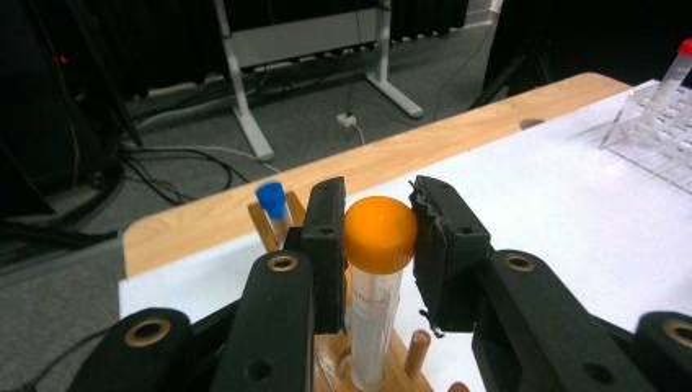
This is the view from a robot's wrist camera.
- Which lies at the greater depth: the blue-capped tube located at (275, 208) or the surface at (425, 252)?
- the blue-capped tube located at (275, 208)
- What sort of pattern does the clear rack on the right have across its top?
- Rows of round holes
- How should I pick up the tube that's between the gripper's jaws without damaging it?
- Grip gently and lift straight up
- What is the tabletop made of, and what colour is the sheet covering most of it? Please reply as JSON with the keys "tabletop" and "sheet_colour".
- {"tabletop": "light wood", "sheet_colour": "white"}
